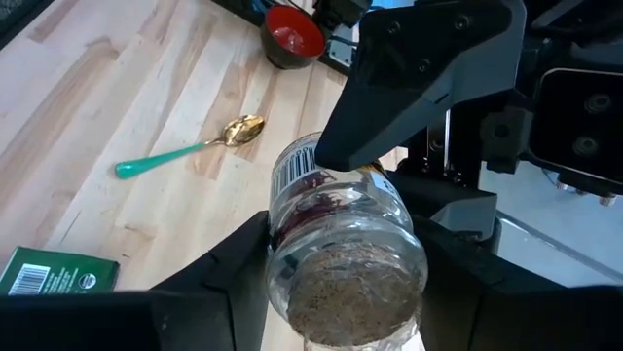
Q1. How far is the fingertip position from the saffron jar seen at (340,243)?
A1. I'd put it at 4.1 centimetres.

